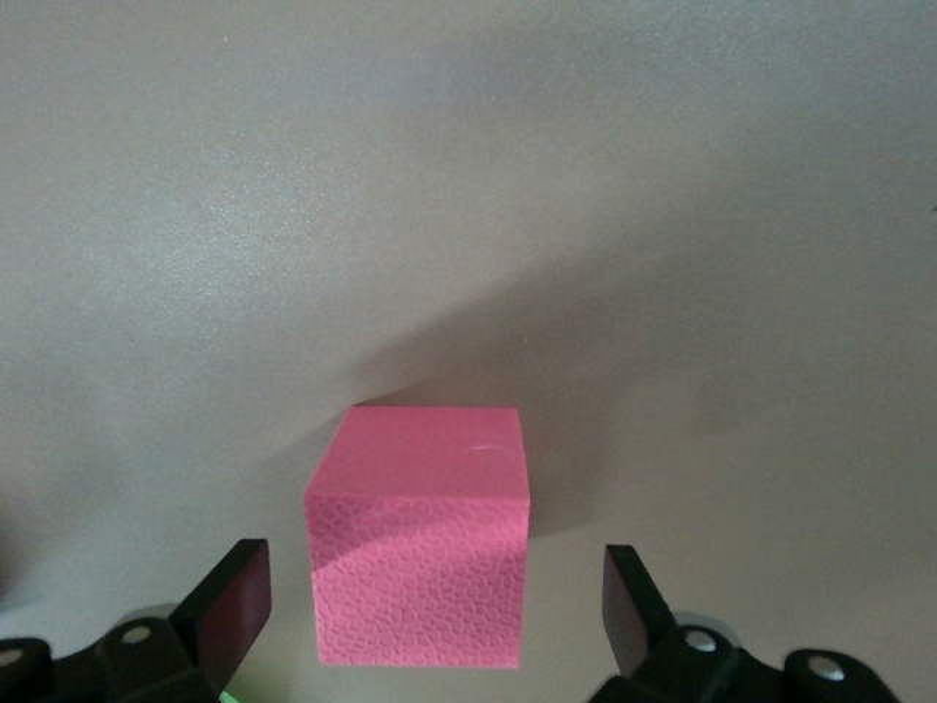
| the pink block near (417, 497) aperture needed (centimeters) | 5.9 |
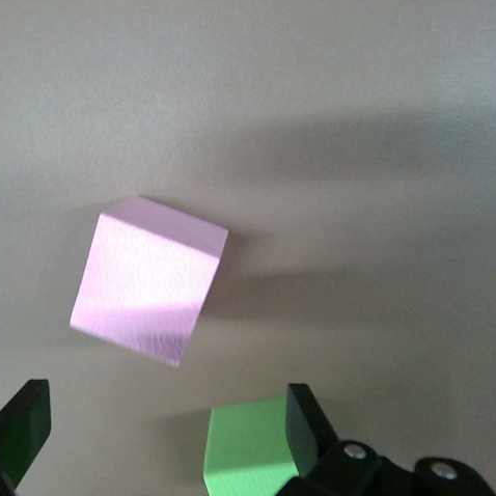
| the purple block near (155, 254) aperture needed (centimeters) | 5.7 |
